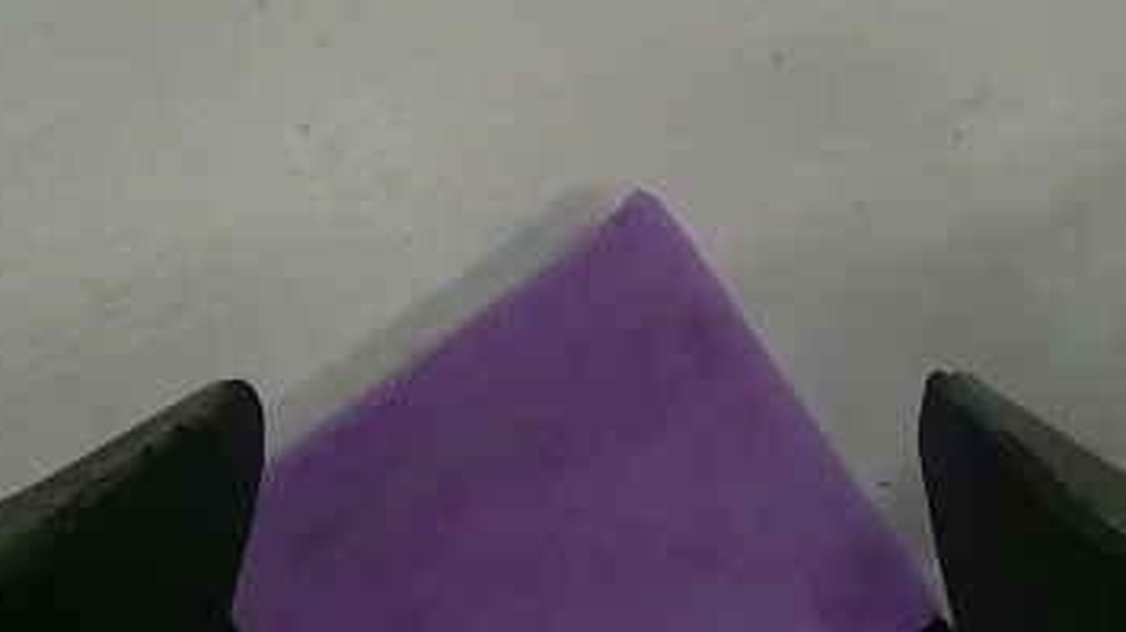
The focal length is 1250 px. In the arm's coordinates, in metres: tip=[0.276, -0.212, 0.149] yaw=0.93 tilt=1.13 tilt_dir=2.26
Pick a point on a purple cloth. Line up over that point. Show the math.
Purple cloth: at (572, 582)
Where the gripper would land: (346, 425)
Gap right in the picture ≈ 0.053 m
Gap up in the picture ≈ -0.032 m
Picture right, in the arm's axes = (cos(yaw), sin(yaw)) = (cos(0.93), sin(0.93)) = (0.598, 0.802)
Picture up, in the arm's axes = (-sin(yaw), cos(yaw)) = (-0.802, 0.598)
Move = gap right · picture right + gap up · picture up = 0.053 · (0.598, 0.802) + (-0.032) · (-0.802, 0.598) = (0.057, 0.023) m
Target = tip + move = (0.276, -0.212) + (0.057, 0.023) = (0.333, -0.189) m
Length of the move = √(0.057² + 0.023²) = 0.061 m
Already lined up (within 0.02 m)? 0.061 ≥ 0.02, so no
